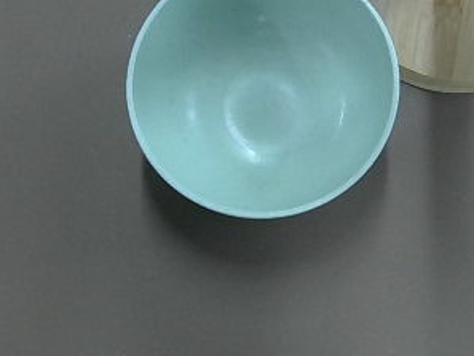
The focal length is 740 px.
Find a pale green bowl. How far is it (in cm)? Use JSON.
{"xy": [264, 74], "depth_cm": 41.8}
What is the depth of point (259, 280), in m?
0.406
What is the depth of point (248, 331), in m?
0.401
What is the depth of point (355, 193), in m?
0.415
